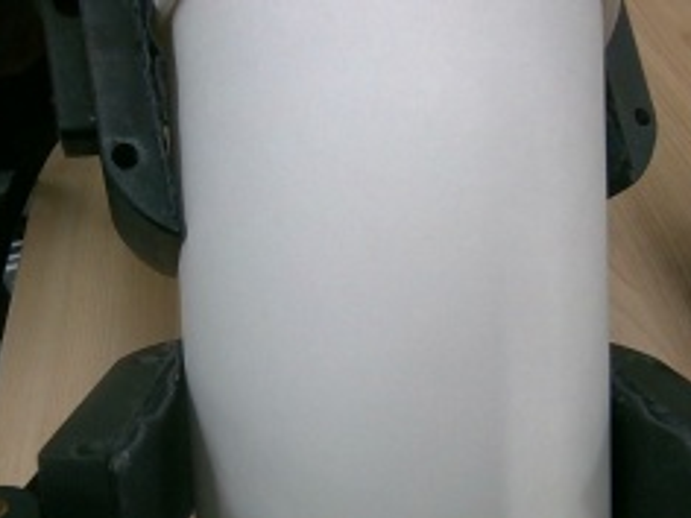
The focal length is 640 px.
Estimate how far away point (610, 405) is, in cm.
8.2
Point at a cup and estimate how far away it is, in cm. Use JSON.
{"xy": [390, 338], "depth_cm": 6.9}
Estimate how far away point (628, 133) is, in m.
0.11
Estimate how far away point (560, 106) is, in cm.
7.2
